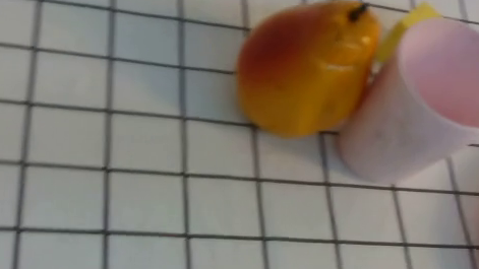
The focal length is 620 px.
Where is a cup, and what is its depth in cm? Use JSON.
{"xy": [417, 101], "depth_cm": 34.4}
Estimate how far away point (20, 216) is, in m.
0.365
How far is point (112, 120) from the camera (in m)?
0.412
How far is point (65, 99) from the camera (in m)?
0.409
